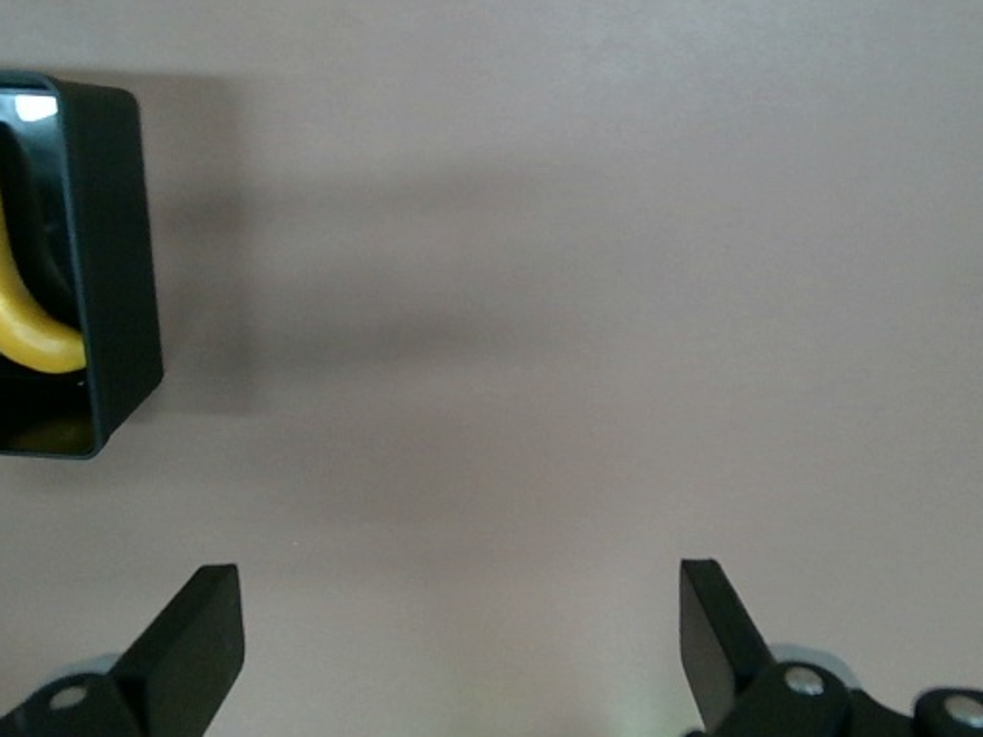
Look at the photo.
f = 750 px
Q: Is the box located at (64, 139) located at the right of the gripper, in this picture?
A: no
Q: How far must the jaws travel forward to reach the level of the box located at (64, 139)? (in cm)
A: around 27.9 centimetres
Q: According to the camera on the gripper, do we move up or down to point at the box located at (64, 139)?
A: up
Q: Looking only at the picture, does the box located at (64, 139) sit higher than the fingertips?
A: yes
